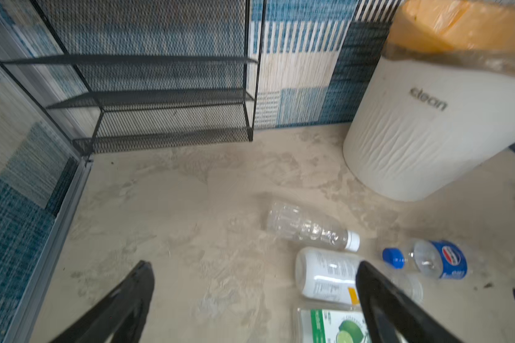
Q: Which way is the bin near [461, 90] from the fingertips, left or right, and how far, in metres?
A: right by 0.268 m
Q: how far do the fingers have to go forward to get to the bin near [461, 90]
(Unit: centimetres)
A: 21.3 cm
